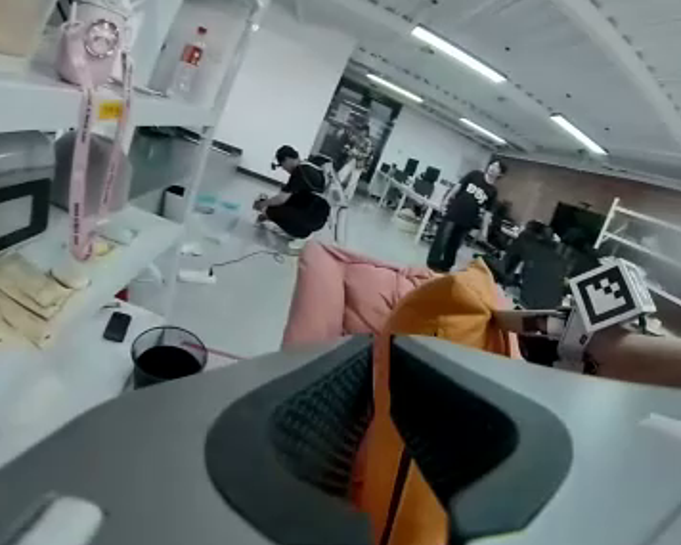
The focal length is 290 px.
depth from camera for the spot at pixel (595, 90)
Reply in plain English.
From the lens, the spot at pixel (595, 90) is about 2.13 m away.
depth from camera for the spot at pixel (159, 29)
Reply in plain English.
From the lens, the spot at pixel (159, 29) is about 0.80 m away.
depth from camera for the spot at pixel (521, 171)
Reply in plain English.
From the lens, the spot at pixel (521, 171) is about 4.81 m away.
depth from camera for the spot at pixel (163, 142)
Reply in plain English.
From the lens, the spot at pixel (163, 142) is about 3.44 m away.
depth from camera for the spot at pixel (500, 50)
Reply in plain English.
From the lens, the spot at pixel (500, 50) is about 2.40 m away.
